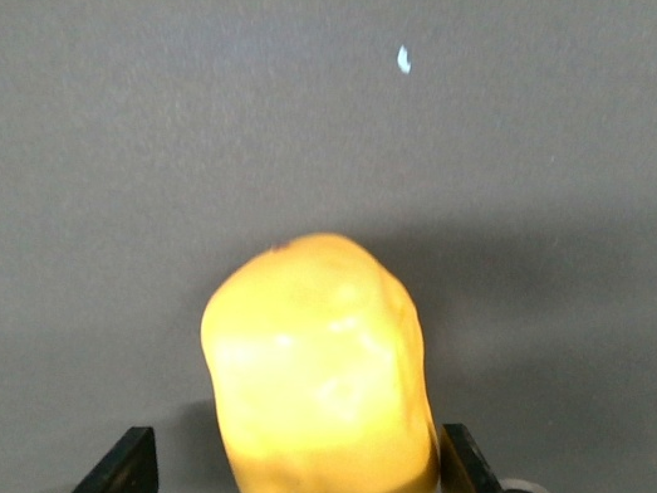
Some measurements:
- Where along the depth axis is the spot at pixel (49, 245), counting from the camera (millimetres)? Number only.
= 160
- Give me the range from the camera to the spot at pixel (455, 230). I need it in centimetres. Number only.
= 15.6
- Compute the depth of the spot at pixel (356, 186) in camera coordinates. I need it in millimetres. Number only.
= 155
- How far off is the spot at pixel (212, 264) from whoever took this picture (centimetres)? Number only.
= 16.0
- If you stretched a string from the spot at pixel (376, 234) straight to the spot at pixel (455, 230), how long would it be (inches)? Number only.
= 1.0
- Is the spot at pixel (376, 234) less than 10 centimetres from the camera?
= No.
